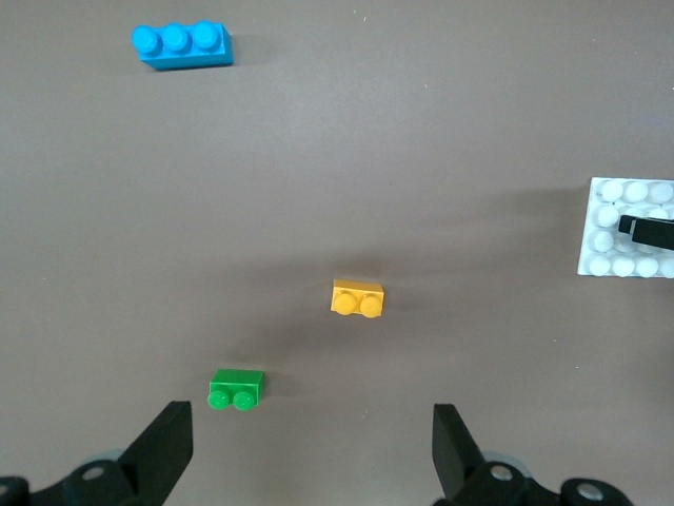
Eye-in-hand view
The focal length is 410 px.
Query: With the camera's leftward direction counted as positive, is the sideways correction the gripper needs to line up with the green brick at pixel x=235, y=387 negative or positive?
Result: positive
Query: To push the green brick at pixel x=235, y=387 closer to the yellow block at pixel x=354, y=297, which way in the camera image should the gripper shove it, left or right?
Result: right
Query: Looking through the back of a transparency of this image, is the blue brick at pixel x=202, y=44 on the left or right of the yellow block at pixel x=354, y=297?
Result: right
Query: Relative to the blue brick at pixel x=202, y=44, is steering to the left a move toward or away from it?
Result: toward
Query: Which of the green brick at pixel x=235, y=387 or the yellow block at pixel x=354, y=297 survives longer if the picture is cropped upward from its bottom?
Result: the yellow block
